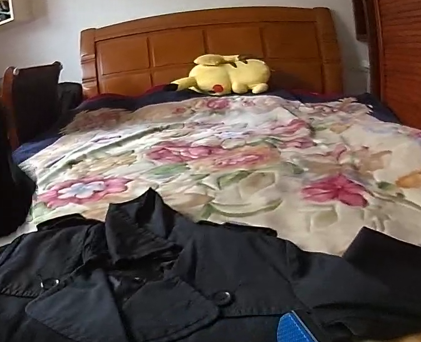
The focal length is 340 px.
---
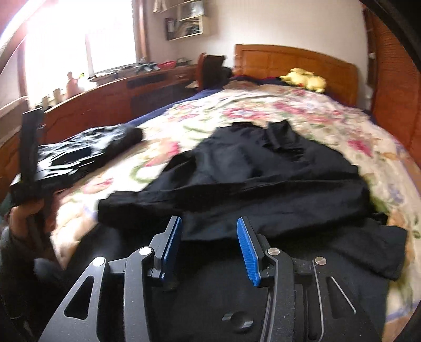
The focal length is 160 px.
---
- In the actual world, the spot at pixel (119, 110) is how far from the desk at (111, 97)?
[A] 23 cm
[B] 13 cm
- [B]
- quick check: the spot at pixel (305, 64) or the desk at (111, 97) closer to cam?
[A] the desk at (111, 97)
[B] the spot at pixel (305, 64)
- [A]
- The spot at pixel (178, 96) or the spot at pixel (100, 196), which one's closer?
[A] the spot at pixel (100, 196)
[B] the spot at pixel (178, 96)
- [A]
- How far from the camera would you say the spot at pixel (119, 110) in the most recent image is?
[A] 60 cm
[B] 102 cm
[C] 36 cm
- [B]
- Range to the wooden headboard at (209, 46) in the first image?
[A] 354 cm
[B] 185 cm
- [B]
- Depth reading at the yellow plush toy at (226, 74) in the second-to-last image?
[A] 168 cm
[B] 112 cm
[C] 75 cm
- [A]
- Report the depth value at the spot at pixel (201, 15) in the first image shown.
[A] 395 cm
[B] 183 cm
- [B]
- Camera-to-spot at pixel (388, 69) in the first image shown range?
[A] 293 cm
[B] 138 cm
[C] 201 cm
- [B]
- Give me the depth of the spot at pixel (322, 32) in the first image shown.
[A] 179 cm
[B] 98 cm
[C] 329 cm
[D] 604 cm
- [A]
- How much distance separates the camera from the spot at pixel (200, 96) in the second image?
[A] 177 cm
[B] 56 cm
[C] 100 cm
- [C]
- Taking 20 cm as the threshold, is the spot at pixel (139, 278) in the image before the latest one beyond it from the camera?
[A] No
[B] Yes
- [B]
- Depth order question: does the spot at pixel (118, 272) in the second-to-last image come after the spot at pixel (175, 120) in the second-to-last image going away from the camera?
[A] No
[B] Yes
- [A]
